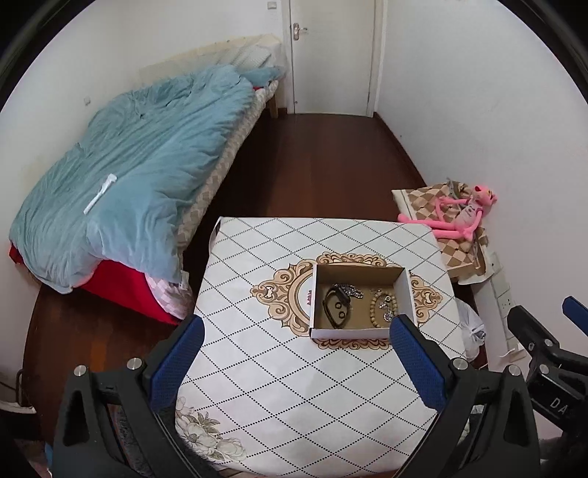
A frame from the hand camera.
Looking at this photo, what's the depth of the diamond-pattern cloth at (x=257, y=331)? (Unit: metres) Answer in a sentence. Along the camera's viewing axis, the diamond-pattern cloth at (x=257, y=331) is 0.40m out.
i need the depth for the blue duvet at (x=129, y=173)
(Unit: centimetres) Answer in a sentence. In this image, the depth of the blue duvet at (x=129, y=173) is roughly 46cm.
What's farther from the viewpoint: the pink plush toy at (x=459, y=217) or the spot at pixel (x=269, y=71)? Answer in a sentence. As for the pink plush toy at (x=459, y=217) and the spot at pixel (x=269, y=71), the farther away is the spot at pixel (x=269, y=71).
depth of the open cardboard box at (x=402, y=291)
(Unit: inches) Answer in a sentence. Looking through the camera, the open cardboard box at (x=402, y=291) is about 15in away.
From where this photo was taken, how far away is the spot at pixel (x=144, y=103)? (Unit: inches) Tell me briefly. The spot at pixel (x=144, y=103) sits 49in from the camera.
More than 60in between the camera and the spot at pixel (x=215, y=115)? No.
